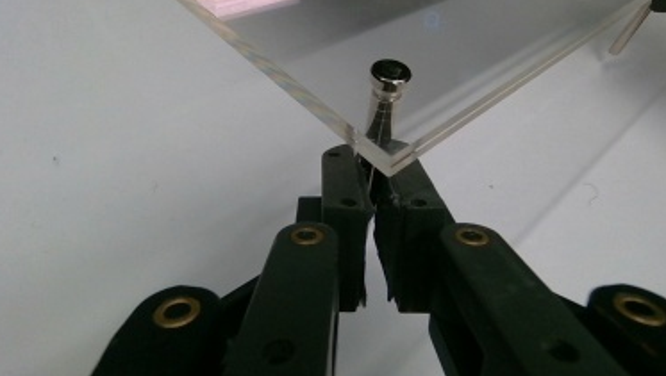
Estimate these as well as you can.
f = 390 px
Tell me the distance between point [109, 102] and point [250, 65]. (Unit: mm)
About 57 millimetres, straight-line.
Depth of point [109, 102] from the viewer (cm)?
The depth is 14.3 centimetres.
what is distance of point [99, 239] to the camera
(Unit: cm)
About 11.8 centimetres from the camera.
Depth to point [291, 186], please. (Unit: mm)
Roughly 141 millimetres from the viewpoint.
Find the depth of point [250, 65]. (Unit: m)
It's about 0.167 metres away.
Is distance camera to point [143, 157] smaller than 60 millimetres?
no
